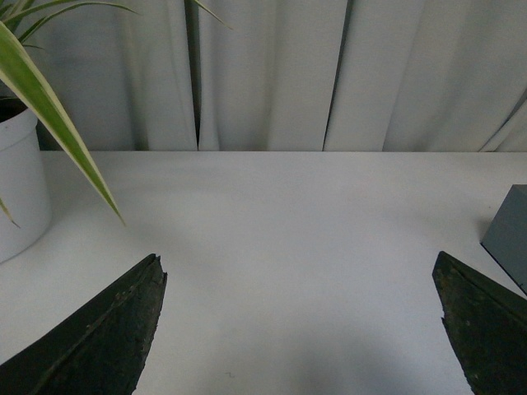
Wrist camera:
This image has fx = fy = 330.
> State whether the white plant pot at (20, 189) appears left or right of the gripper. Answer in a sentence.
Aligning the TCP with the white plant pot at (20, 189) requires a shift to the left.
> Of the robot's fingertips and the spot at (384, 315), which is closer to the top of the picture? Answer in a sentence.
The robot's fingertips are nearer the top of the picture than the spot at (384, 315).
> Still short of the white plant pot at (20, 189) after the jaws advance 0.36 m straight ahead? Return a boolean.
False
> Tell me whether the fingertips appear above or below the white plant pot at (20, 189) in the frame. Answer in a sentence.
The fingertips appear below the white plant pot at (20, 189) in the frame.
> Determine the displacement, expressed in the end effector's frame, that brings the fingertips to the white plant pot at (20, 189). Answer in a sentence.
Go 0.237 m to the left, 0.076 m down and 0.192 m forward.
